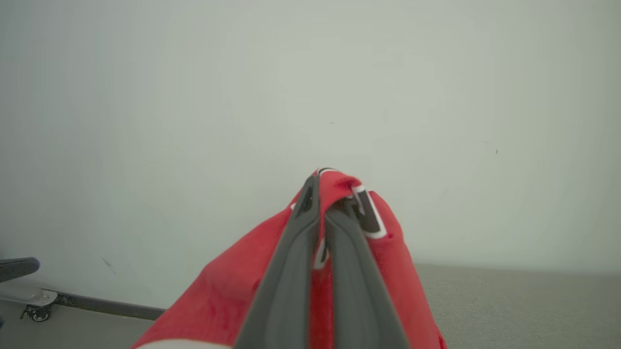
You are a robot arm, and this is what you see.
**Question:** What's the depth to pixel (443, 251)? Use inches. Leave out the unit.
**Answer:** 21.5

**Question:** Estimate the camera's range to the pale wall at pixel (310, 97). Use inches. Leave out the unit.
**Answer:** 17.5

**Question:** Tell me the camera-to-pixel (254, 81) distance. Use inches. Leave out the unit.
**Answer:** 17.3

